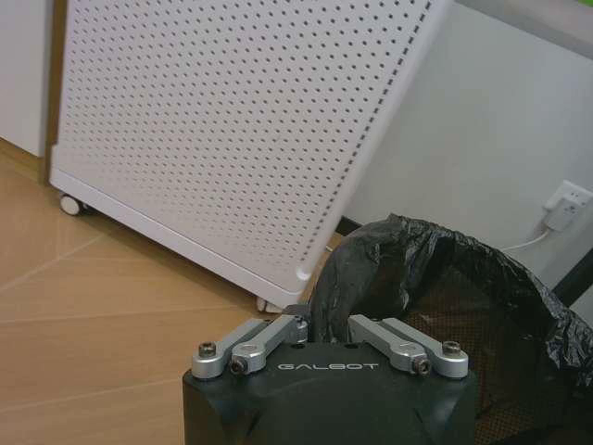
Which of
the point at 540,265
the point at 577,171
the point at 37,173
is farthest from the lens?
the point at 540,265

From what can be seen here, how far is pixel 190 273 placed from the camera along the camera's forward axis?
2.481ft

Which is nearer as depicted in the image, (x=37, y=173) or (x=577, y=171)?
(x=37, y=173)

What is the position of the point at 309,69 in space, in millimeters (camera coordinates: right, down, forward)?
(19, -221, 511)

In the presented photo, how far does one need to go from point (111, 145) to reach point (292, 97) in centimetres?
35.2

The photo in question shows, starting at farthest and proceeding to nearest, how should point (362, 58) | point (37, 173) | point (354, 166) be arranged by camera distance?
1. point (37, 173)
2. point (354, 166)
3. point (362, 58)

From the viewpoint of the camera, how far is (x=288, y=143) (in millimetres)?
561

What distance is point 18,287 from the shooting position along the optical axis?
58.0 centimetres

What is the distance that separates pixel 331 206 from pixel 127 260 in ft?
1.38

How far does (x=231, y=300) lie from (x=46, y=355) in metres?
0.32

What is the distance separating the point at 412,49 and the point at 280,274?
1.353 feet

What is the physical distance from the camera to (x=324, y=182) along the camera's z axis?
1.872 feet

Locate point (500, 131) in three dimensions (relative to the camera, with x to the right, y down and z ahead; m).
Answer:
(0.530, -0.250, 0.939)

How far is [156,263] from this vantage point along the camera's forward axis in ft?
2.43

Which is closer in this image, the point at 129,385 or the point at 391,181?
the point at 129,385

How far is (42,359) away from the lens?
0.51 m

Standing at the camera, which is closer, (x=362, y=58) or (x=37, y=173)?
(x=362, y=58)

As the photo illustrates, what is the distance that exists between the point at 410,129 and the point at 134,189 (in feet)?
2.37

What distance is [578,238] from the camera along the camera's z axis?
3.217 feet

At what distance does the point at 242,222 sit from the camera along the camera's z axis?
63.8 cm

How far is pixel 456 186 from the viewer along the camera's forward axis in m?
1.02

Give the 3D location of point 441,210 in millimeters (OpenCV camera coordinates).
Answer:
(422, -48, 1061)

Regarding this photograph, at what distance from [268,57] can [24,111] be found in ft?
1.75
